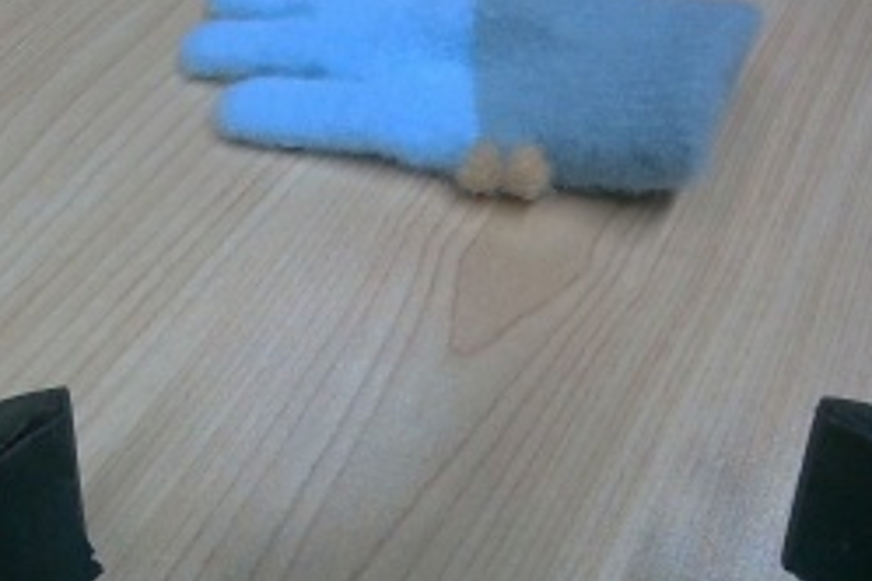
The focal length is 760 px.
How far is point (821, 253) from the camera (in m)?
0.15
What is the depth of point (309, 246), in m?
0.15
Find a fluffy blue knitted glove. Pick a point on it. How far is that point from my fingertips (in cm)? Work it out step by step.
Where the fingertips would meet: pixel (429, 450), depth ~ 11.4 cm
Fluffy blue knitted glove: pixel (527, 85), depth ~ 15.6 cm
Ahead = object depth - fingertip depth = 15.6 - 11.4 = 4.2 cm
Right of the fingertips ~ 2.4 cm
Down from the fingertips ~ -7.2 cm
Straight-line distance = sqrt(ahead**2 + right**2 + down**2) = sqrt(4.2**2 + 2.4**2 + (-7.2)**2) = 8.7 cm
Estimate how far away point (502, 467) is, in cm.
12.3
